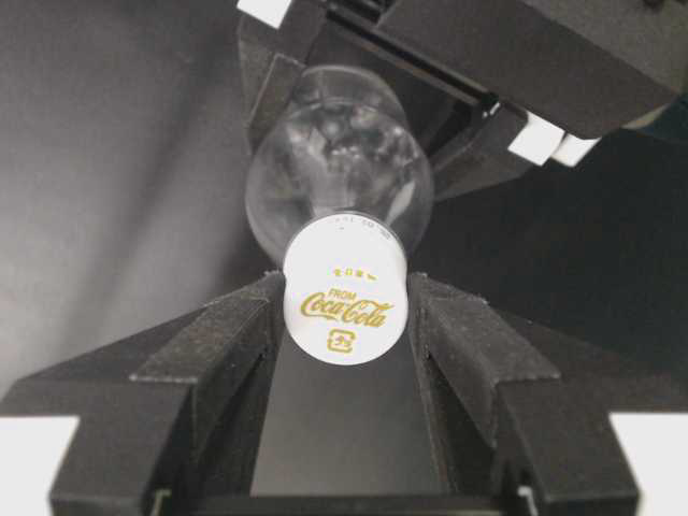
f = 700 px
Can you estimate how far the spot at pixel 69,296 is from the white bottle cap near 346,302? Roughly is fine. Spell it out.
twenty-seven centimetres
Estimate the camera's range to the white bottle cap near 346,302. Roughly is fine. Spell it out.
seventeen centimetres
what is distance of the spot at pixel 650,380 to the camera
Roughly is fine. Spell it out.
nine centimetres
Is the spot at pixel 204,242 in excess of 20 centimetres from the lens?
yes
I want to know how far the spot at pixel 245,235 is from the camera. Roughly is fine. Spell it out.
thirty-eight centimetres
Who's farther from the camera here, the spot at pixel 475,176 or the spot at pixel 190,405?
the spot at pixel 475,176
the spot at pixel 296,47 further than 20 centimetres from cam
yes
